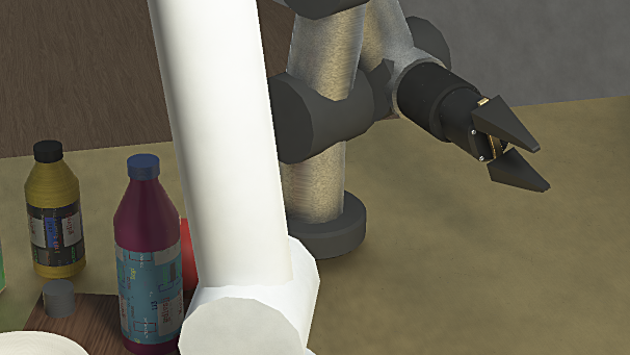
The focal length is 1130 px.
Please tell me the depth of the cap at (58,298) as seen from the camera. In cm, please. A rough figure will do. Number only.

116

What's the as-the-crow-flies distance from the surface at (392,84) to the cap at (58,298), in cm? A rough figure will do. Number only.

42

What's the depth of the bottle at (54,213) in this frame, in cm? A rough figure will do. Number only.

120

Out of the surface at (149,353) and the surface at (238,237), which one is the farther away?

surface at (149,353)

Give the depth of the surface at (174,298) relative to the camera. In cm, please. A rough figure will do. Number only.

110

